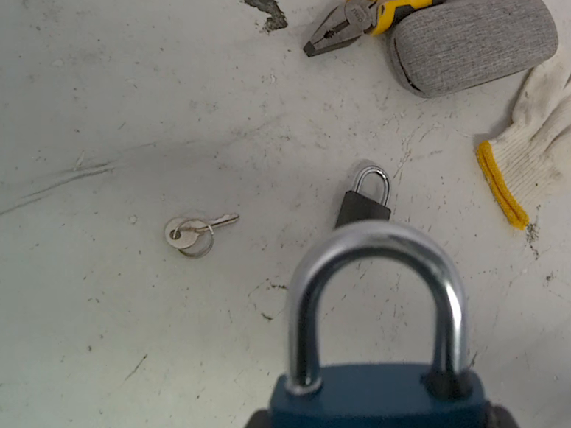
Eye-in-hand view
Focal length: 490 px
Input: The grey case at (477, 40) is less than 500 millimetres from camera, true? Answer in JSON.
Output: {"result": true}
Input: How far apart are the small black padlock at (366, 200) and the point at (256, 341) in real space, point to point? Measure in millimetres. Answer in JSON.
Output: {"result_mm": 100}
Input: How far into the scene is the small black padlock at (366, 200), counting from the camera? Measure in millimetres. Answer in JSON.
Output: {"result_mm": 310}
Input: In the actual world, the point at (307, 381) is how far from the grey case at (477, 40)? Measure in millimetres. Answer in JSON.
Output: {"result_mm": 308}
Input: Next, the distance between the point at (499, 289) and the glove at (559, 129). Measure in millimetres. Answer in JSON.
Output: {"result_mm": 141}
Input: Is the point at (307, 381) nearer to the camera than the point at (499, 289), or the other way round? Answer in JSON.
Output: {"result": "point at (307, 381)"}
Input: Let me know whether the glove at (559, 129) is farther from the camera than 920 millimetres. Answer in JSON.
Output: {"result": false}
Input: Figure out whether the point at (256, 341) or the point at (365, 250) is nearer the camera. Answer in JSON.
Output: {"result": "point at (365, 250)"}
